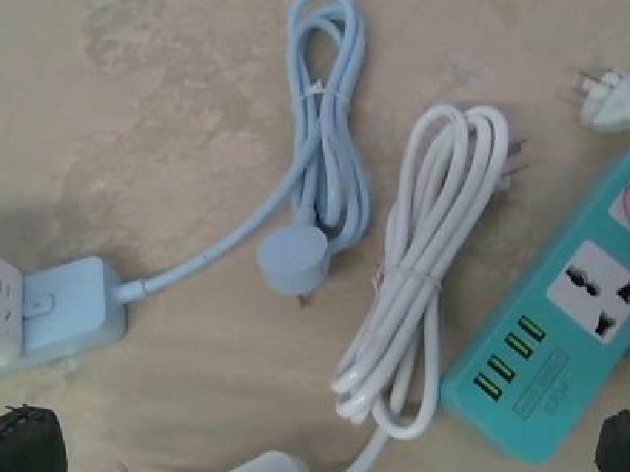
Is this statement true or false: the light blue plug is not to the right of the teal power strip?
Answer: true
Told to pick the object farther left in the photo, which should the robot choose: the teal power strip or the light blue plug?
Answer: the light blue plug
